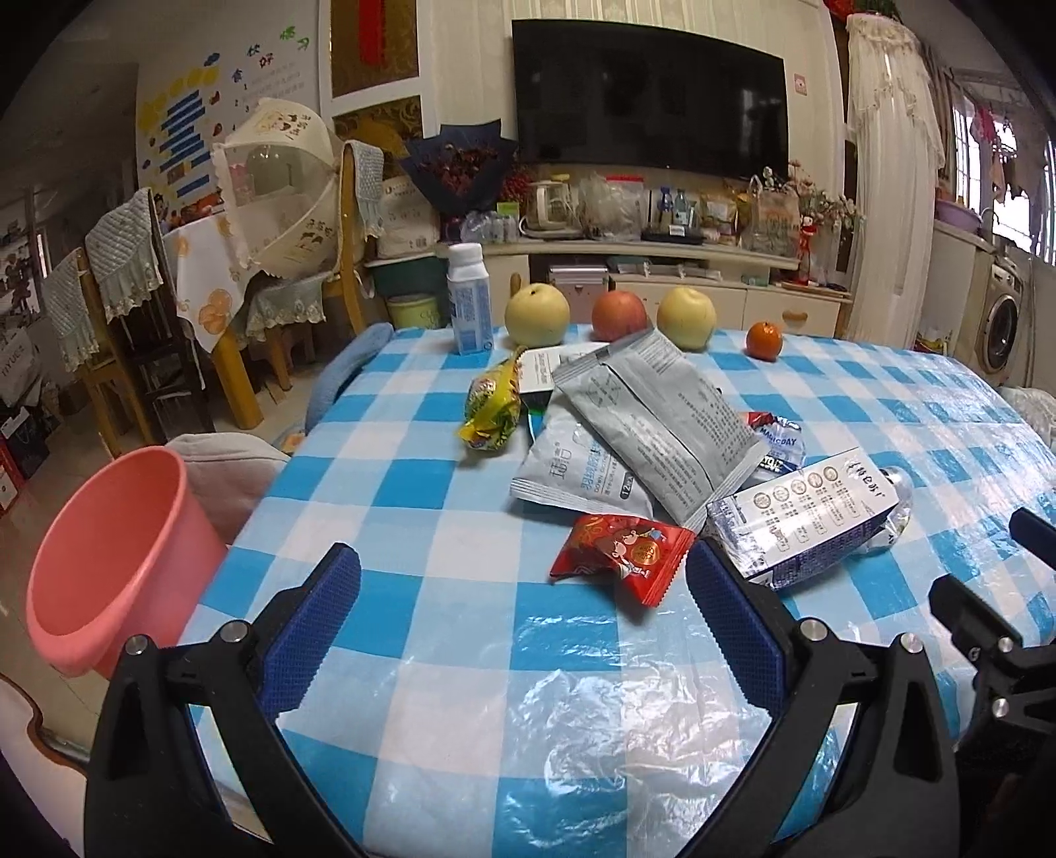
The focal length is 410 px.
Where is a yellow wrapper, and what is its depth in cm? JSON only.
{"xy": [492, 410], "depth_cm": 29.8}
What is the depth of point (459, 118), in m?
1.31
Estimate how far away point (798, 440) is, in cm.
28.4
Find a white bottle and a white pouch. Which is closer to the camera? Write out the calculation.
White bottle: pixel (469, 307), depth ≈ 47.0 cm
White pouch: pixel (571, 472), depth ≈ 26.2 cm
Depths: 26.2 < 47.0
Closer: white pouch
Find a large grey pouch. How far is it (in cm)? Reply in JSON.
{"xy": [660, 423], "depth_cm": 26.5}
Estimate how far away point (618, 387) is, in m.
0.28
